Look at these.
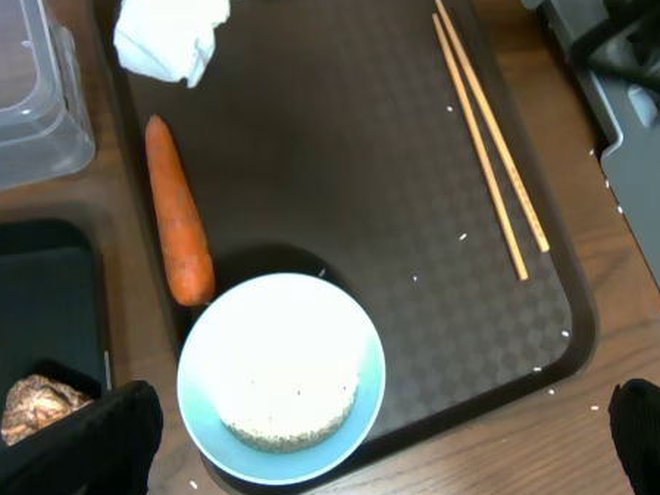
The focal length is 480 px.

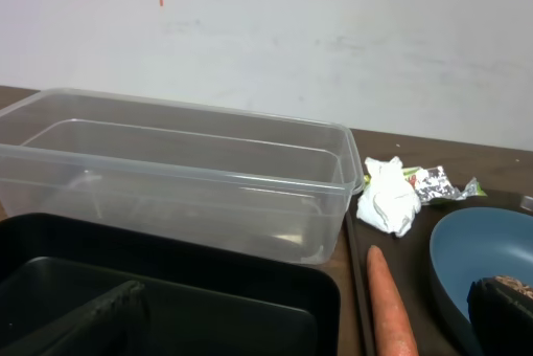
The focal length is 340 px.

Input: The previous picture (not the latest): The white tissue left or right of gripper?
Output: left
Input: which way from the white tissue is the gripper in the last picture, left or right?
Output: left
